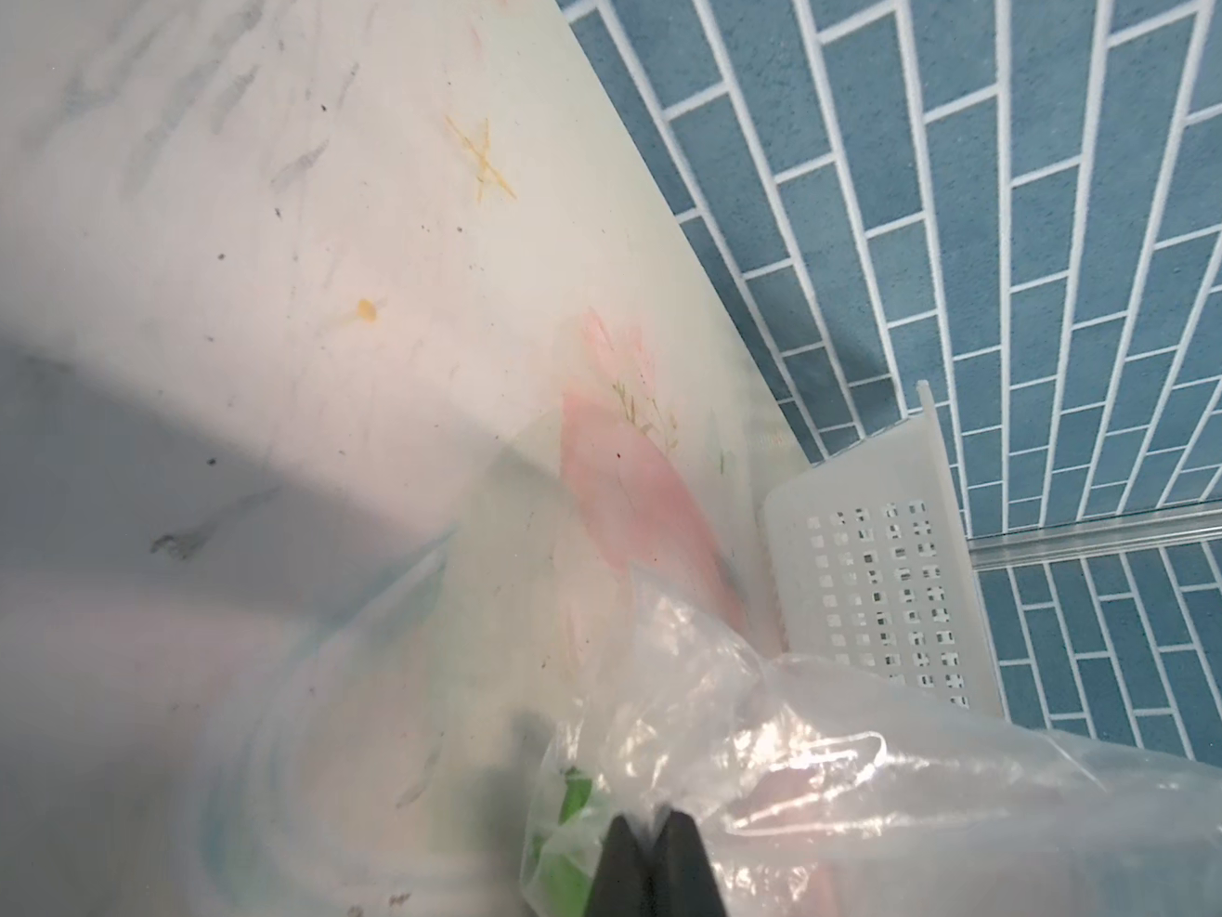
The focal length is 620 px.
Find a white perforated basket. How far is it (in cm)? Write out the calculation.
Pixel: (877, 583)
Endpoints: (779, 592), (966, 548)
Apparent span = √((966 − 779)² + (592 − 548)²) = 192 px
Actual span ≈ 10.4 cm
Distance = focal length × actual span / apparent span = 620 × 10.4 / 192 = 33.6 cm
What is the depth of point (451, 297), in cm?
15.9
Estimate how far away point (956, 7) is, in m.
0.279
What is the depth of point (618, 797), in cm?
14.1
